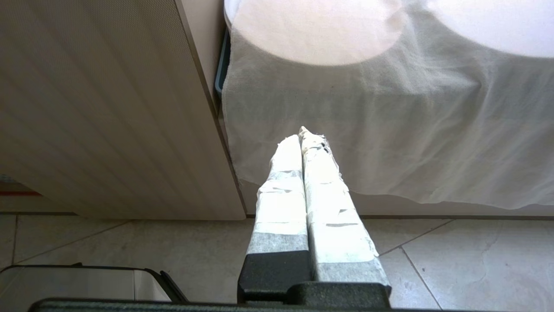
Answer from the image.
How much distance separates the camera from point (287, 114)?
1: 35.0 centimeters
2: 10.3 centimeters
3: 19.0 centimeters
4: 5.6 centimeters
1
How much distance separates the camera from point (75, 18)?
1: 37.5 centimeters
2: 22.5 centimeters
2
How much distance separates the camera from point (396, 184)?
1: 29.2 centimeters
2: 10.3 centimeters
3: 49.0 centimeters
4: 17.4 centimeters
3
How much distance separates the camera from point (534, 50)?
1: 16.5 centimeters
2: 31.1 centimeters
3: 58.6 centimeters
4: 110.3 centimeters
2
